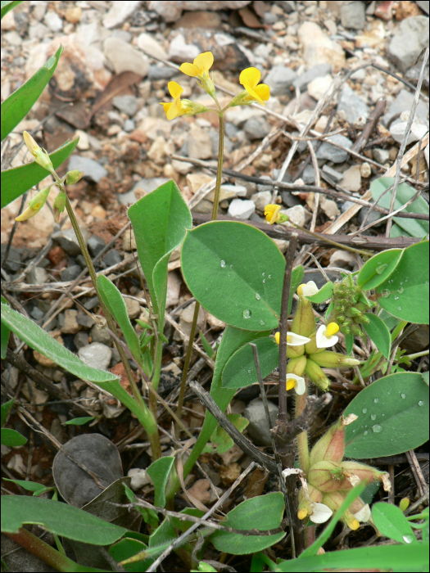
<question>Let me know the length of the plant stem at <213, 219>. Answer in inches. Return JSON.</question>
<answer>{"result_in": 2.9}</answer>
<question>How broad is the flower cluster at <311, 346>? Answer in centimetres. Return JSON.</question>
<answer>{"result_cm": 1.8}</answer>
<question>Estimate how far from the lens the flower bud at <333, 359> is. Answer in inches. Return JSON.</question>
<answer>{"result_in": 5.5}</answer>
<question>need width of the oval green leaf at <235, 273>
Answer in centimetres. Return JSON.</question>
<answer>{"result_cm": 2.0}</answer>
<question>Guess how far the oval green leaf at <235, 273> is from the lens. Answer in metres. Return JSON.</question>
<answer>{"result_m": 0.139}</answer>
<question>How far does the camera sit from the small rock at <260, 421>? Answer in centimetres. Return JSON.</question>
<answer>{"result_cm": 17.2}</answer>
